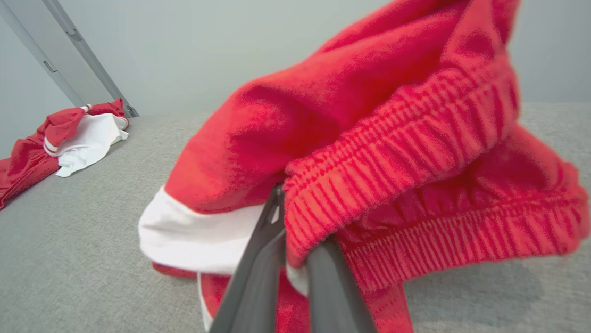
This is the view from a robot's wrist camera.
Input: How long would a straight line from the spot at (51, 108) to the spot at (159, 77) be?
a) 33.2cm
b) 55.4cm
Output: a) 33.2cm
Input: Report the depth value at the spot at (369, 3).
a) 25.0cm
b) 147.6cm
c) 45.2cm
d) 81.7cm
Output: c) 45.2cm
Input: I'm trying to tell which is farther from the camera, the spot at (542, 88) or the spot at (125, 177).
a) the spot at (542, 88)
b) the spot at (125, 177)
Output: a) the spot at (542, 88)
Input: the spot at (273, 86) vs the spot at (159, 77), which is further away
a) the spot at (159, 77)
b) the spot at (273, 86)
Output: a) the spot at (159, 77)
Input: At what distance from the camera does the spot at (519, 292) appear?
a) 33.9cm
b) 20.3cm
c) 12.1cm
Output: c) 12.1cm
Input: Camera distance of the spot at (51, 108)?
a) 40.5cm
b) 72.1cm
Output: b) 72.1cm
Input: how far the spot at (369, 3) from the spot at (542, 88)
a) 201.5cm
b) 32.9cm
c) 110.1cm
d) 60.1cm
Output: b) 32.9cm
